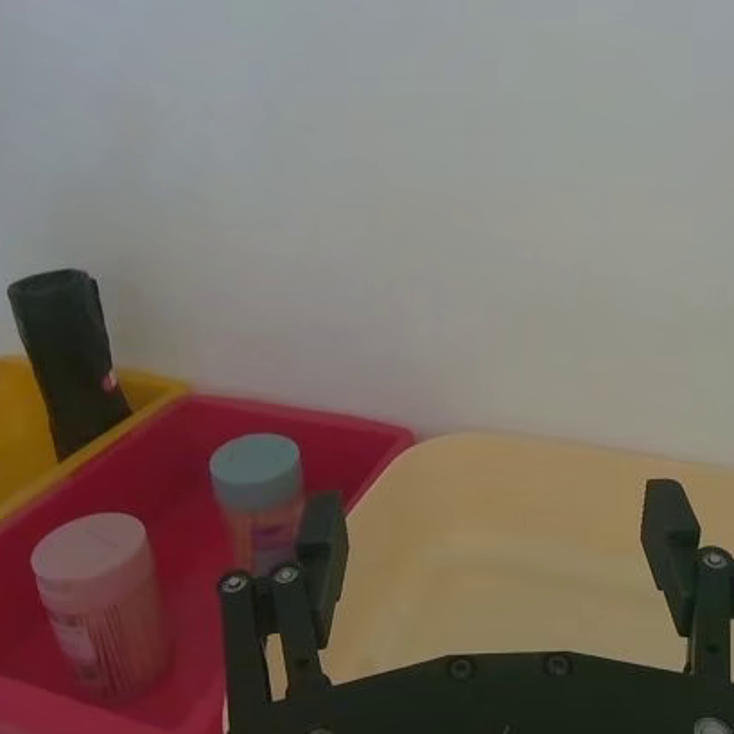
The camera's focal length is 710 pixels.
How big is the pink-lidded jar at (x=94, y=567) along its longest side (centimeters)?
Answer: 9.0 cm.
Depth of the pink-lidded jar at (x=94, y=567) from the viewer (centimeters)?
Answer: 31.6 cm.
